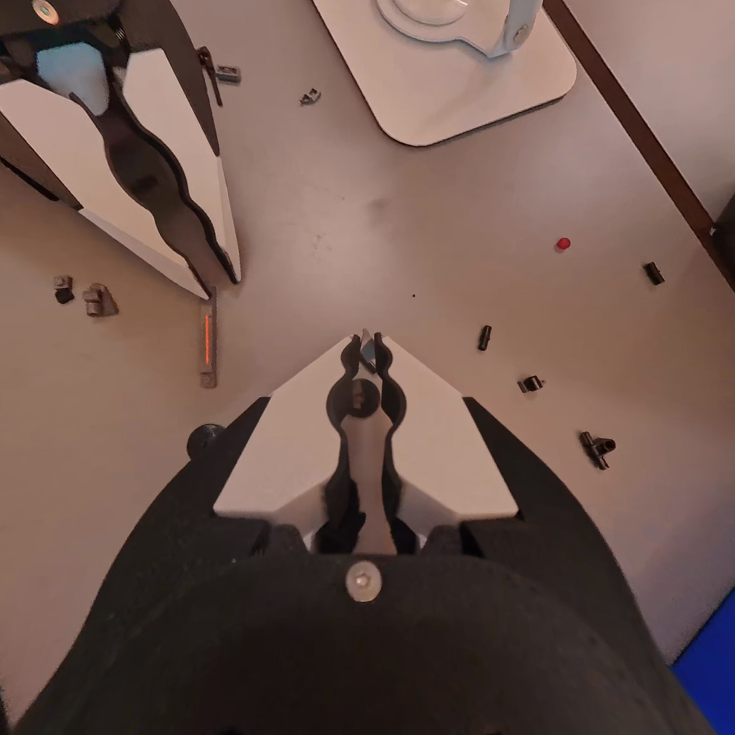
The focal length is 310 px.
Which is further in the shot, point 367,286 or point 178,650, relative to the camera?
point 367,286

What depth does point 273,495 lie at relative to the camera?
0.066 m

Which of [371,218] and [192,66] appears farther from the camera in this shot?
[371,218]

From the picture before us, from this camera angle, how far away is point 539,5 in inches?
7.99

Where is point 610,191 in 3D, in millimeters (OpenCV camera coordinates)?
(180, -131, 229)

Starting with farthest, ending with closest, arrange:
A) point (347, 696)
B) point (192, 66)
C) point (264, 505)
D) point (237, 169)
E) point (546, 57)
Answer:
point (546, 57), point (237, 169), point (192, 66), point (264, 505), point (347, 696)

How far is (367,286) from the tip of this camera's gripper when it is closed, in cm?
6.5

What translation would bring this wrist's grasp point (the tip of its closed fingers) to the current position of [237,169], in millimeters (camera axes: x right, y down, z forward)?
(-90, -121, 59)

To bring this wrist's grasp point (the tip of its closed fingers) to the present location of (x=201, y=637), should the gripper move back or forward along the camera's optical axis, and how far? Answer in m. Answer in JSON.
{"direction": "back", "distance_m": 0.109}

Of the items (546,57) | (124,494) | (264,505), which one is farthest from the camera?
(546,57)

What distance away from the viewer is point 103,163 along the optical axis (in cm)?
13.4

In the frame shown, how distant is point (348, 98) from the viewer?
8.95 inches

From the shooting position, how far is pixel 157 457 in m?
0.178

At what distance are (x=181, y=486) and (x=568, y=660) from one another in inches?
2.93

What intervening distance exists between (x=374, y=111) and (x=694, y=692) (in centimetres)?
39.5

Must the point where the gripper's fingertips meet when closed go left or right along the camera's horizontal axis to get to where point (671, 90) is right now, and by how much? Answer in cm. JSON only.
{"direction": "right", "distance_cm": 24.4}

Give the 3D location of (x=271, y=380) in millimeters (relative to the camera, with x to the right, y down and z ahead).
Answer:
(-59, 8, 190)

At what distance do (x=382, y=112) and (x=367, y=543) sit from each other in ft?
0.953

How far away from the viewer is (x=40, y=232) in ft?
0.639

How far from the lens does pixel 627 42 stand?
0.254m

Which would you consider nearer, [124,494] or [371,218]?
[124,494]

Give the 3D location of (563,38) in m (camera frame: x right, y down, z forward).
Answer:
(0.159, -0.267, 0.250)

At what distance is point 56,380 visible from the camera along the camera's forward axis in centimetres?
18.1

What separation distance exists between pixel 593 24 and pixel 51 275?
0.449 meters

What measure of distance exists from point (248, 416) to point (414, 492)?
5.0cm

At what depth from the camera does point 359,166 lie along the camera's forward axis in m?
0.219

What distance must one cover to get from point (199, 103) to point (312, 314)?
0.373ft
